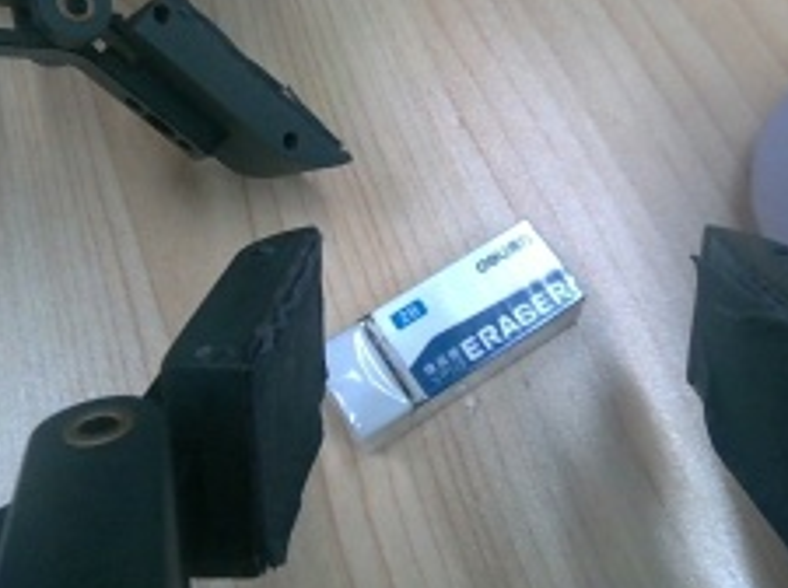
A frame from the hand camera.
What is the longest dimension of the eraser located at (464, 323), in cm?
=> about 4.2 centimetres
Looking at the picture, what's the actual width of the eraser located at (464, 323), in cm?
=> about 1.8 centimetres
